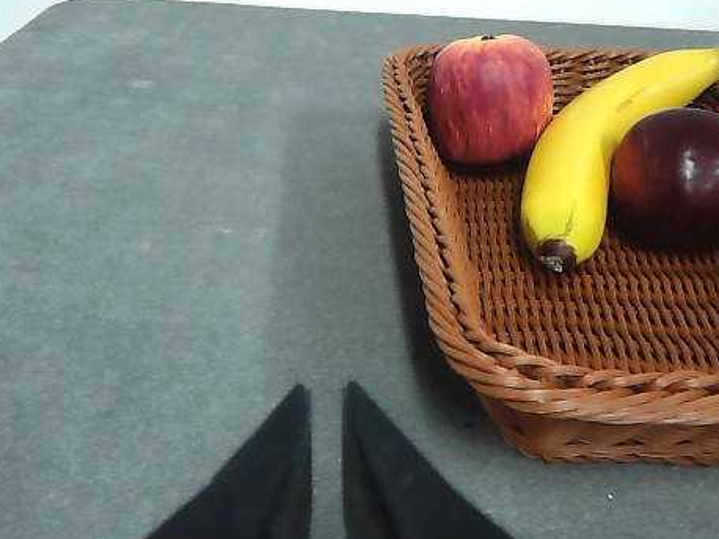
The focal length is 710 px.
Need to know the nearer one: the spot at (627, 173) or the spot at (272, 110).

the spot at (627, 173)

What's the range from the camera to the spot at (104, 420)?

roughly 10.2 inches

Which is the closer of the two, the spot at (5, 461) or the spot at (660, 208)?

the spot at (5, 461)

